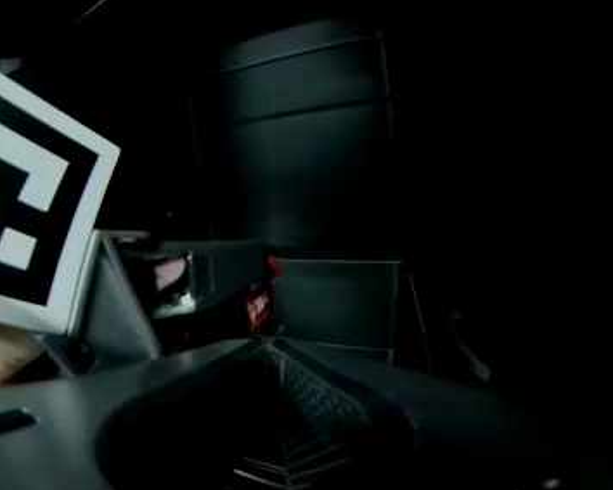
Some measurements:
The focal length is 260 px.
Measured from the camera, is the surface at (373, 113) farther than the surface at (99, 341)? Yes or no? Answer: yes
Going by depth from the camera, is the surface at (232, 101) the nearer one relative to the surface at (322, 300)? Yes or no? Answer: yes
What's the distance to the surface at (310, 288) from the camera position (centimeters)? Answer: 38.1 centimeters
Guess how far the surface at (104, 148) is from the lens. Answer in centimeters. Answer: 6.7 centimeters
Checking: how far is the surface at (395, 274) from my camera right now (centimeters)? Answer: 33.9 centimeters
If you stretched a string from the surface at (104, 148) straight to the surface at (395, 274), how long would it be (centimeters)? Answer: 33.4 centimeters
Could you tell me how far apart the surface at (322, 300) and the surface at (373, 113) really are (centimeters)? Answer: 25.9 centimeters
